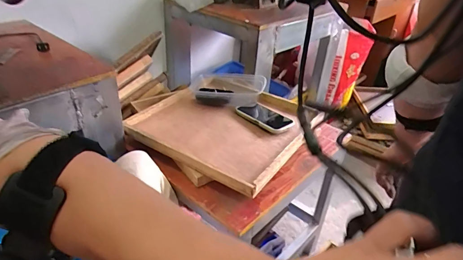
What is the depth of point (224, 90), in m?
0.981
